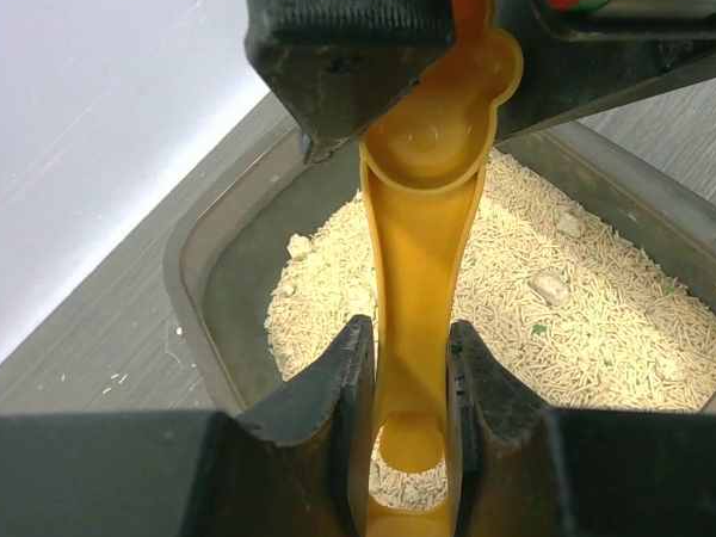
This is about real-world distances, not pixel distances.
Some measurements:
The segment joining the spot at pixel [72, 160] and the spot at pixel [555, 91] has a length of 20.0in.
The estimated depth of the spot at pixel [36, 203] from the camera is 20.1in.
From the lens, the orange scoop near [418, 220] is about 4.7in away.
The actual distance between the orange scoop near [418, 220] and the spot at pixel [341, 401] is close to 1.8in.
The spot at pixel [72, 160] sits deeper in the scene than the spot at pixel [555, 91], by 15.8in.
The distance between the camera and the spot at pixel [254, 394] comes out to 13.1in.
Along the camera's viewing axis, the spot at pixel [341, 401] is 3.6in out.
